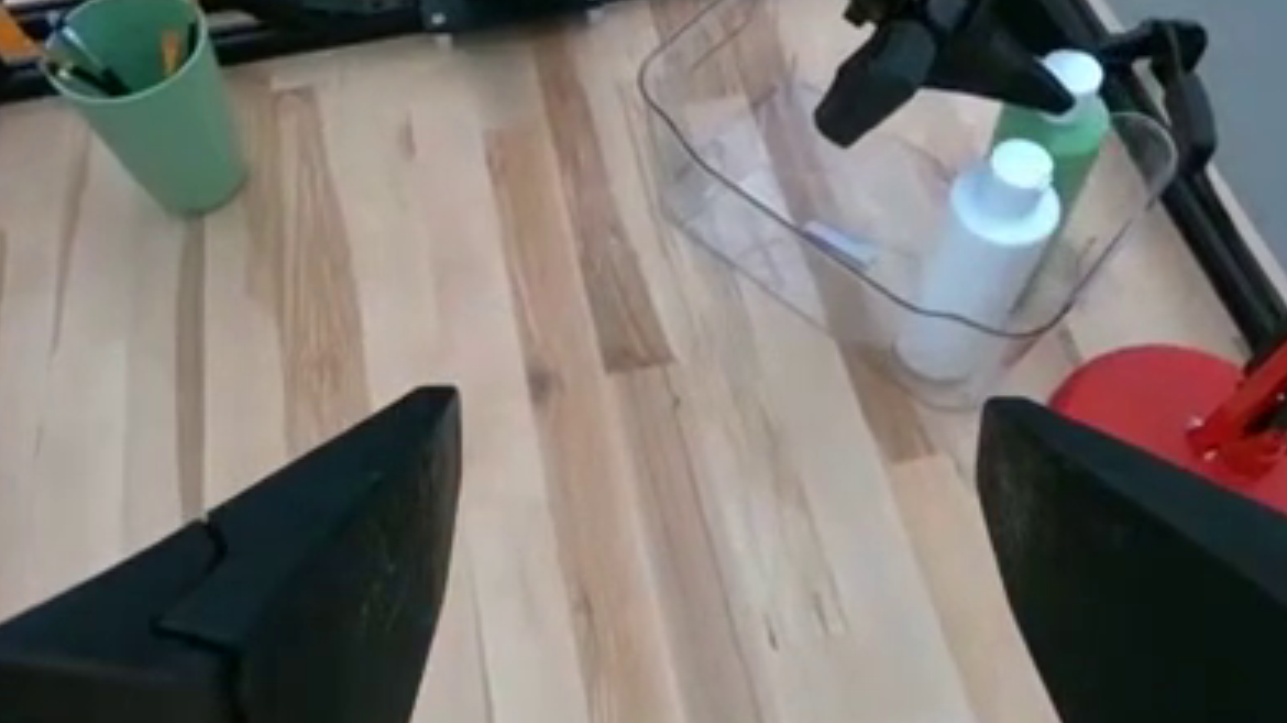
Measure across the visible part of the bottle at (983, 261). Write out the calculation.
Real size ≈ 4.5 cm
Endpoints: (934, 244), (1027, 278)
Apparent size = sqrt((1027 - 934)^2 + (278 - 244)^2) = 99 px
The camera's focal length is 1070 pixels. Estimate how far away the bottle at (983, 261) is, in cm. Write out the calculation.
Distance from the camera = focal length * real size / apparent size = 1070 * 4.5 / 99 = 48.6 cm
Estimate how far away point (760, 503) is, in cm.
55.6
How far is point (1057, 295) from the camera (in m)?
0.622
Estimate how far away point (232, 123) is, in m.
0.642
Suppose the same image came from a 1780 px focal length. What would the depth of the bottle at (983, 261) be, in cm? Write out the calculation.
Distance from the camera = focal length * real size / apparent size = 1780 * 4.5 / 99 = 80.9 cm
